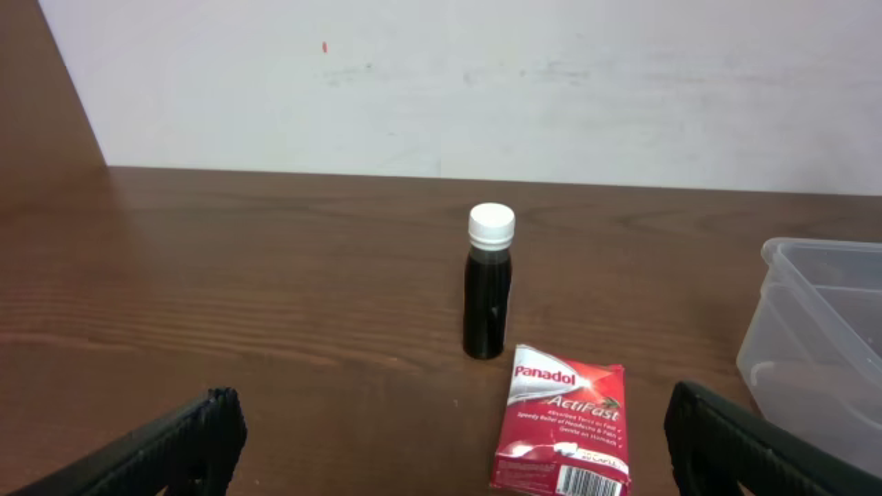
Question: Compute the x-y correction (gripper frame, no approach) needed to point the gripper at the red Panadol packet. [cm] Roughly is fine. Write numbers in words.
Answer: six centimetres to the right; twelve centimetres down

Question: Distance from the jaw tips to the container at (809, 363) along the approach axis in cm? Roughly is fine. Write numbers in words.
Answer: thirteen centimetres

Question: Approach-axis distance from fingertips to the red Panadol packet, please. [cm] Roughly is fine. Write numbers in words.
Answer: nine centimetres

Question: depth from camera for the white cap
[cm] Roughly is fine. Write numbers in words.
Answer: twenty-nine centimetres

